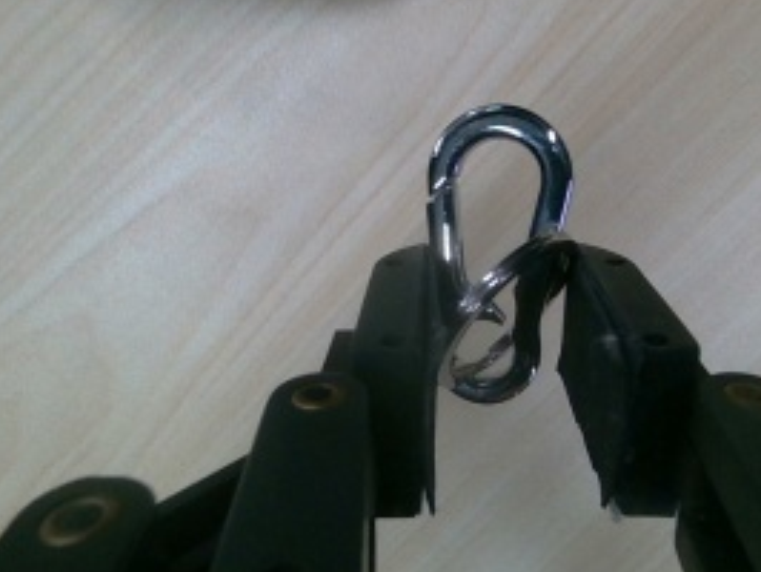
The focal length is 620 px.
The true length of the shiny metal carabiner clip at pixel x=536, y=264, not its pixel size, is 0.051 m.
From the image, the width of the shiny metal carabiner clip at pixel x=536, y=264 is estimated at 0.021 m.
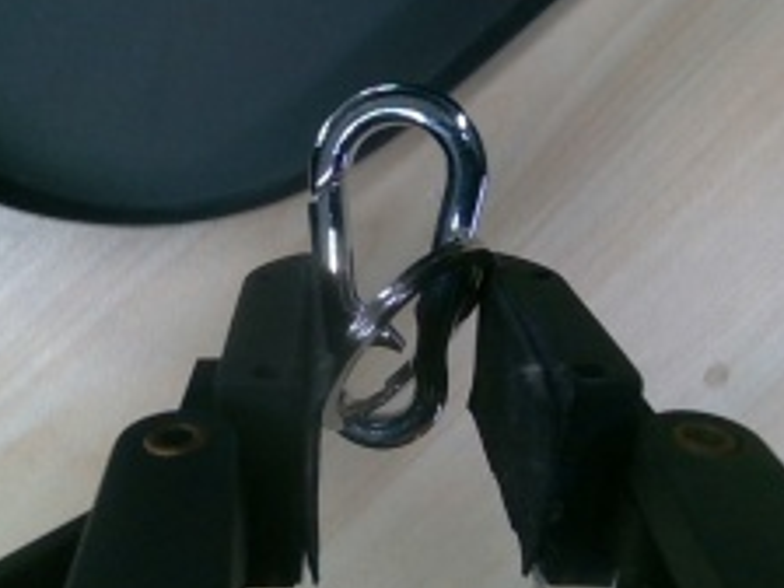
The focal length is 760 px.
The true length of the metal carabiner at pixel x=390, y=106, not its pixel size, is 0.049 m.
From the image, the width of the metal carabiner at pixel x=390, y=106 is estimated at 0.021 m.
